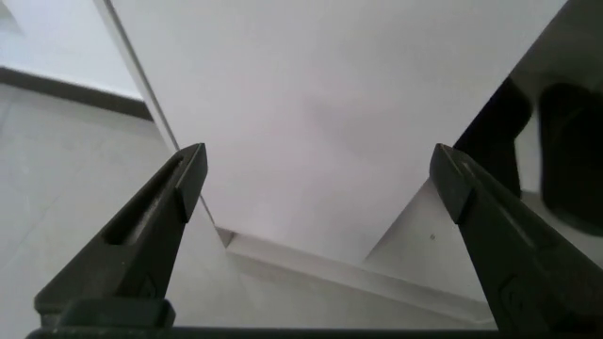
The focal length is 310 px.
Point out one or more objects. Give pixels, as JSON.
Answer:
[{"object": "black slippers", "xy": [565, 140]}]

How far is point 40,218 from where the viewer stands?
1.823 ft
